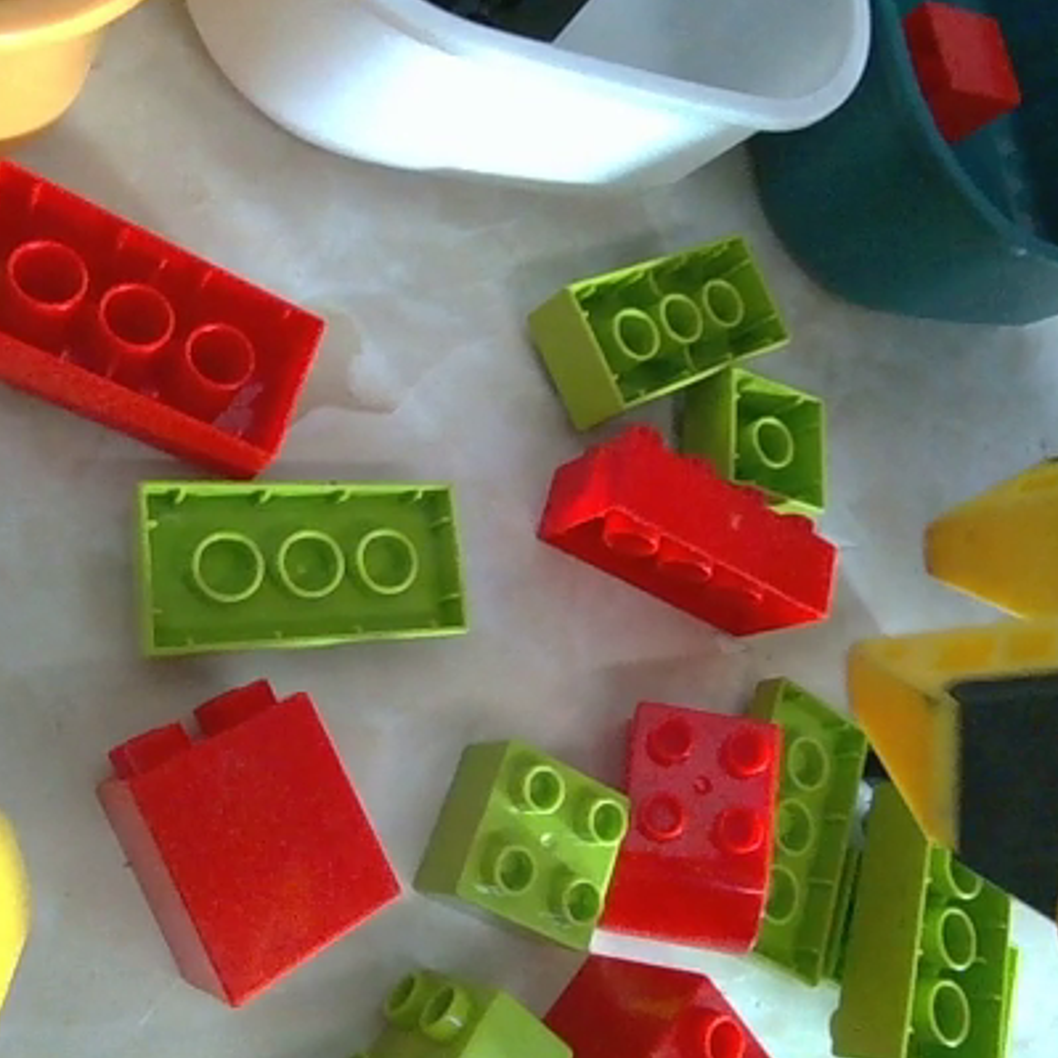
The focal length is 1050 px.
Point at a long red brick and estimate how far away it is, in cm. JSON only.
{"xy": [115, 316], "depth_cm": 18.9}
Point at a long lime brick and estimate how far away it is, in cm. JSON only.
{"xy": [300, 566], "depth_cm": 20.3}
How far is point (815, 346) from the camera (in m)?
0.315
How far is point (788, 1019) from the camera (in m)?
0.246
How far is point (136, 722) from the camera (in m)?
0.189
